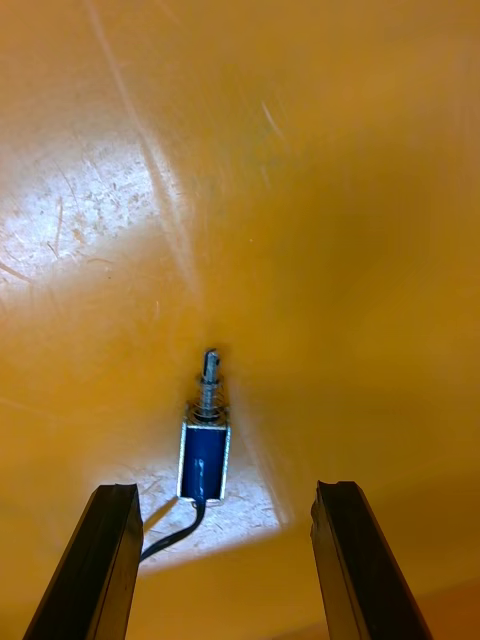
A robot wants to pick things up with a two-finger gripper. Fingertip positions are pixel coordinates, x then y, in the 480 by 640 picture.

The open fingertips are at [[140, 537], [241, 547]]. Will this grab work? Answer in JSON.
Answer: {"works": false, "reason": "misses"}

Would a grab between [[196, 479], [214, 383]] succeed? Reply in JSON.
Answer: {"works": false, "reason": "too_narrow"}

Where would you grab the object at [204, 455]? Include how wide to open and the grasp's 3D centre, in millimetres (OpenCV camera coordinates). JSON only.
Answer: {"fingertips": [[149, 430], [260, 436]], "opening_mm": 38, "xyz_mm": [-9, 42, 134]}

